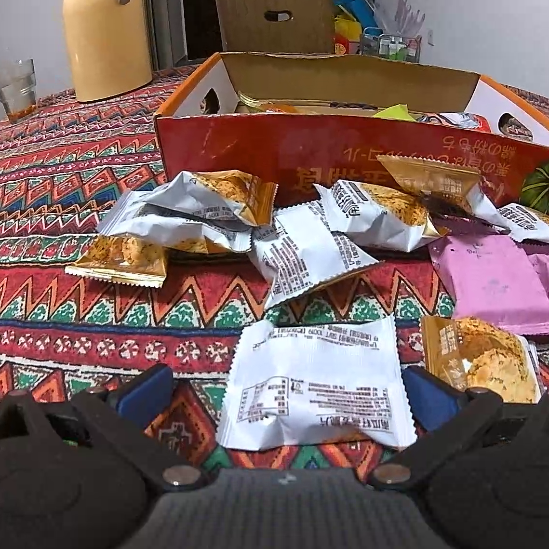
Camera-relative depth: does the white snack packet move closer or farther to get to the open red box located at (342, 153)?
(a) closer (b) farther
Answer:
b
To get the open red box located at (342, 153) onto the white snack packet, is the required image direction down or up?
(a) down (b) up
Answer:
a
